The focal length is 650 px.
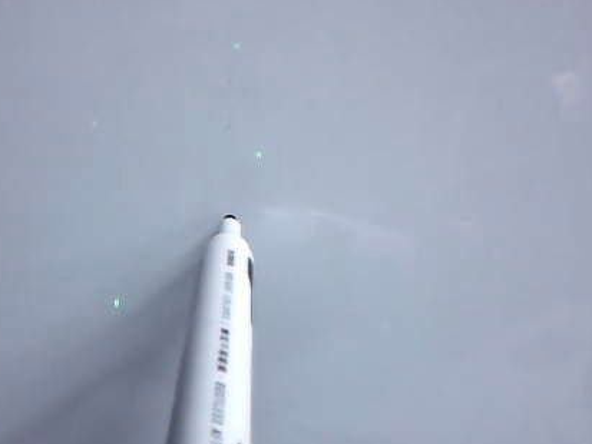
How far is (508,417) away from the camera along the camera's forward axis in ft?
0.624

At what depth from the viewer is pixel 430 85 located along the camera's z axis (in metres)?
0.185

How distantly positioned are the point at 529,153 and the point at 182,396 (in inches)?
4.56

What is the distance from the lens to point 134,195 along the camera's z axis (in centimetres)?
21.1

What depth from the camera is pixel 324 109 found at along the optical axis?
0.193 m

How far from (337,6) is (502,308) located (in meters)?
0.097

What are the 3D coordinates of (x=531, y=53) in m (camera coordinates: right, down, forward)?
(0.062, -0.044, 0.178)

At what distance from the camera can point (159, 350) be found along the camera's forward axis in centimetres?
21.6

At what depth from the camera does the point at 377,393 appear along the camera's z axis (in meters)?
0.198

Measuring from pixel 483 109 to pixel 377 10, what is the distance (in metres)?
0.040

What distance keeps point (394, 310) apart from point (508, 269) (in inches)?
1.32

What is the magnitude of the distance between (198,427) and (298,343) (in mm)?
94

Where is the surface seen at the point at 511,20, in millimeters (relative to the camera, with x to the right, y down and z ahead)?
(56, -53, 178)

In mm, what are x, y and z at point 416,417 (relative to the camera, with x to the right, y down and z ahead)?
(36, 59, 196)

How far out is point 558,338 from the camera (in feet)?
0.607

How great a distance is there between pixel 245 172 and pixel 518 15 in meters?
0.086

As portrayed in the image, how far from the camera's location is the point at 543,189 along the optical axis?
0.181 meters

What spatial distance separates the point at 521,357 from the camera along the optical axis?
0.615ft
